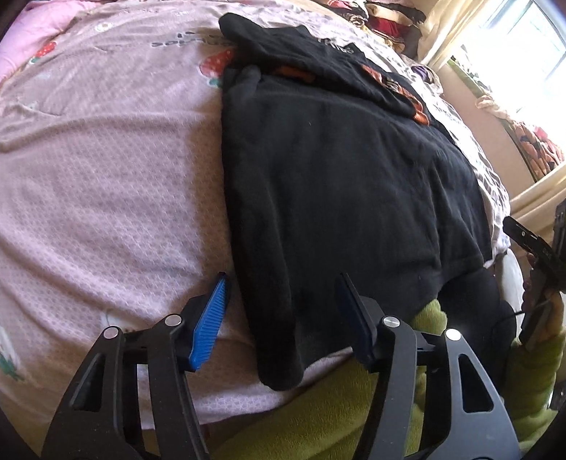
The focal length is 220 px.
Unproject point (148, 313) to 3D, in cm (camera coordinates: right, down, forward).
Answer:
(-6.7, 4.2, 9.2)

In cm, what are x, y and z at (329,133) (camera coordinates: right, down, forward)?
(3.7, -7.7, 16.4)

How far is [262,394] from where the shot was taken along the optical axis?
118mm

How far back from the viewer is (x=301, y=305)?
0.120 meters

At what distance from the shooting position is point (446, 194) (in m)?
0.221

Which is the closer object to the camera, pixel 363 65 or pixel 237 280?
pixel 237 280

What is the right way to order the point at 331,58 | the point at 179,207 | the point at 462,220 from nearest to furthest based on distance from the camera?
1. the point at 179,207
2. the point at 462,220
3. the point at 331,58

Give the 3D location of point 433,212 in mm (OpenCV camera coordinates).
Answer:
(159, -18, 197)

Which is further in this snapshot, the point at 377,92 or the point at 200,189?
the point at 377,92

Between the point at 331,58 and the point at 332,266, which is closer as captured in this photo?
the point at 332,266

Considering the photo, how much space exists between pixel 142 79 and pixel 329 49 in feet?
0.905

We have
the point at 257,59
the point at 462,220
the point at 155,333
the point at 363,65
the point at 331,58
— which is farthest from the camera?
the point at 363,65

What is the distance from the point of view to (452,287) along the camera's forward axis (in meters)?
0.208

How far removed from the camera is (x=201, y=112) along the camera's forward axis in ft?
0.454

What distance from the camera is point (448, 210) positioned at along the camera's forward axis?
0.680ft

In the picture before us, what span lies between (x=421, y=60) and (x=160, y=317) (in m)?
2.193

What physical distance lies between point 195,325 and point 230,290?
1.54 inches

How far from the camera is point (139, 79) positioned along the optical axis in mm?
141

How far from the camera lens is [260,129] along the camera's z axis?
135mm

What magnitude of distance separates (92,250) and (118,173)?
4.8 centimetres

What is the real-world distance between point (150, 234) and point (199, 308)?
0.165 feet

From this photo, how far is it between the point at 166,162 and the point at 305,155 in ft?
0.300

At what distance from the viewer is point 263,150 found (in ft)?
0.431
